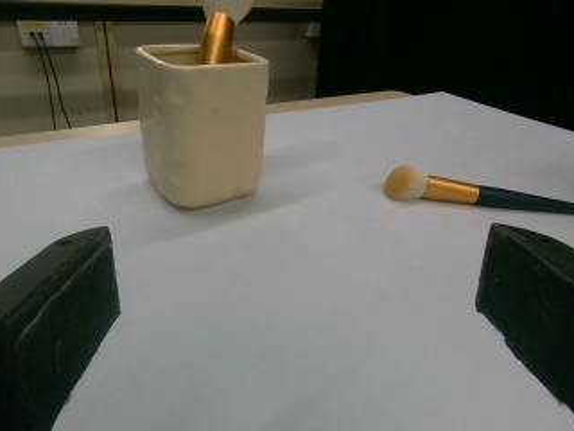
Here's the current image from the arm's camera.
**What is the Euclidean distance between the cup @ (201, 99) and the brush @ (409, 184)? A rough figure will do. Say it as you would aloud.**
Seven inches

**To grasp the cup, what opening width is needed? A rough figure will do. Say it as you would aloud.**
Four inches

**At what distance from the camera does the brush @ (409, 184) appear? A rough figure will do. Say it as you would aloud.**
Thirteen inches

